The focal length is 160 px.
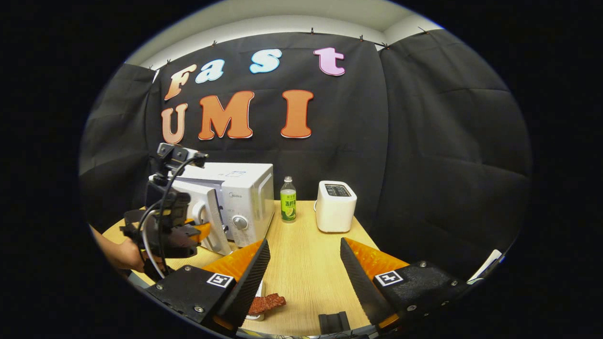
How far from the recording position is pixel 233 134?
0.720 m

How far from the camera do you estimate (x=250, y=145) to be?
0.739 m

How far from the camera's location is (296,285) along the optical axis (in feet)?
0.839

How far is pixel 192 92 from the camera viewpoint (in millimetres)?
632

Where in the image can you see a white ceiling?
(292, 11)

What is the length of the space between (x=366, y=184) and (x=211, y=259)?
820mm

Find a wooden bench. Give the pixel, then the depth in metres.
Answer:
[307,265], 0.327 metres

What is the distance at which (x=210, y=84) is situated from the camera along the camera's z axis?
0.637m

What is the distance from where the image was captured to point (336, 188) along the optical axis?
549 millimetres

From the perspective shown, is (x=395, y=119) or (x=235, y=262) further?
(x=395, y=119)

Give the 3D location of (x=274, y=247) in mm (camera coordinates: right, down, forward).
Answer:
(-84, 269, 404)

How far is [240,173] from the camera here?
0.444 metres

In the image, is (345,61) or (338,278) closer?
(338,278)

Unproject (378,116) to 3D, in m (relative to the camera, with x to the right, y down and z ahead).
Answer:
(0.426, -0.338, 0.718)

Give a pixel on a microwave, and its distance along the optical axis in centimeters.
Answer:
[244, 198], 33.9 centimeters

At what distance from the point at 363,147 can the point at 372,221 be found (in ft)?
1.744

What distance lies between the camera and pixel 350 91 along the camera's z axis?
69.2 cm

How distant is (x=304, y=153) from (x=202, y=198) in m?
0.569

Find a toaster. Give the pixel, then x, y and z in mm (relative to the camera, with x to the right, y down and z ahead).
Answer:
(334, 207), at (106, 137, 463)

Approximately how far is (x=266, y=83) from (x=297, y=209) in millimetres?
741

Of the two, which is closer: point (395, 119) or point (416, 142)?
point (416, 142)
